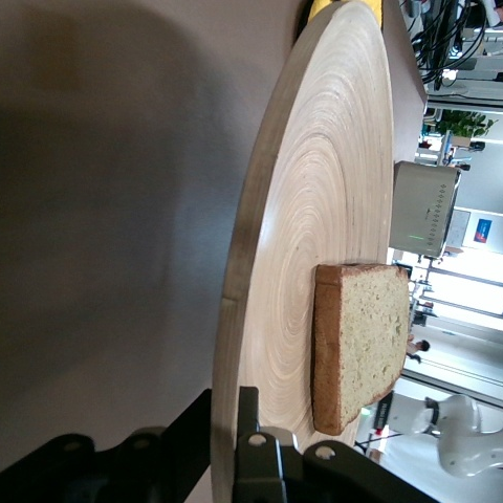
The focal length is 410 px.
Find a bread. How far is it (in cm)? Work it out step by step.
Location: (361, 303)
Endpoints: (359, 410), (362, 266)
Apparent span = sqrt((362 - 359)^2 + (410 - 266)^2) = 144 px
True span: about 10.6 cm
Depth = focal length * true span / apparent span = 410 * 10.6 / 144 = 30.2 cm
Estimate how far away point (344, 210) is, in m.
0.29
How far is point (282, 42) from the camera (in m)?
0.36
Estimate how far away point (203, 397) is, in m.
0.15
